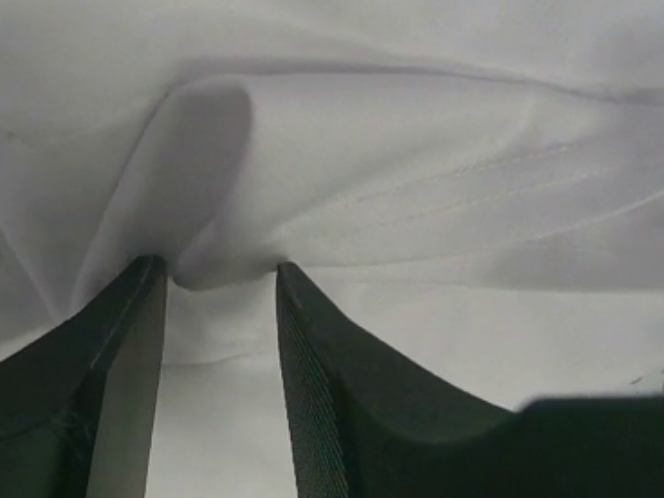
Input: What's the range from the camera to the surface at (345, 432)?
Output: 6.4 cm
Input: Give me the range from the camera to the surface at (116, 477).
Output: 8.8 cm
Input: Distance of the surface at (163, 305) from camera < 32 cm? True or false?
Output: true
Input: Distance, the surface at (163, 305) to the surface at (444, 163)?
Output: 7.4 cm
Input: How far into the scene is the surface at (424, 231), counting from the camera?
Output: 17.5 cm
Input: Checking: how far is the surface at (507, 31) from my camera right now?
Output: 16.5 cm
